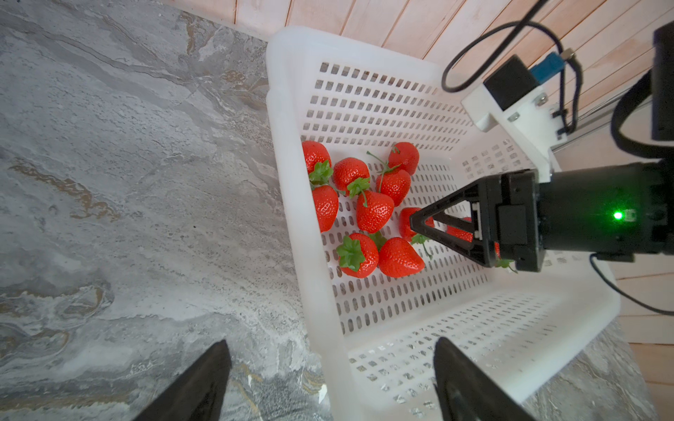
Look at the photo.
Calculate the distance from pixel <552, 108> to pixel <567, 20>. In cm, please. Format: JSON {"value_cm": 34.3}
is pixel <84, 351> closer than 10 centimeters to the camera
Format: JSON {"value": false}
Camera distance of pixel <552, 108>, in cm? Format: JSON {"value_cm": 16.9}
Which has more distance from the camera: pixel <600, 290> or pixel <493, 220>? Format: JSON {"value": "pixel <600, 290>"}
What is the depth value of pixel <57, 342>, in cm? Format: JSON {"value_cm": 14.5}
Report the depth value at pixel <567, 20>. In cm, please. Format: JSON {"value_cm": 35.7}
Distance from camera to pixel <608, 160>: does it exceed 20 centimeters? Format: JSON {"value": true}
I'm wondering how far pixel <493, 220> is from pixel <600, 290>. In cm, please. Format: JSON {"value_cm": 19.5}
